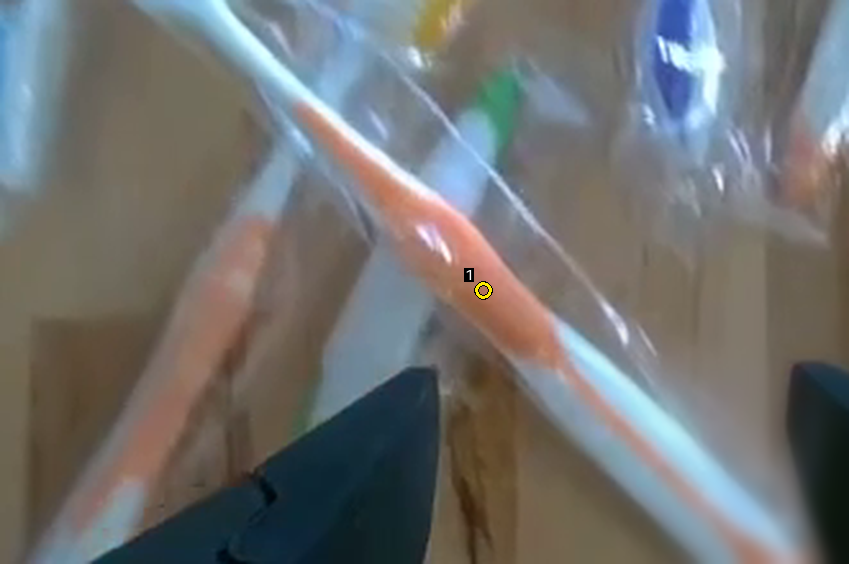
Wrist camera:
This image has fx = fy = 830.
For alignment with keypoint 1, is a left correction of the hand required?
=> Yes.
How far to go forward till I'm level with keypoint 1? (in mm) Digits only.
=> 27
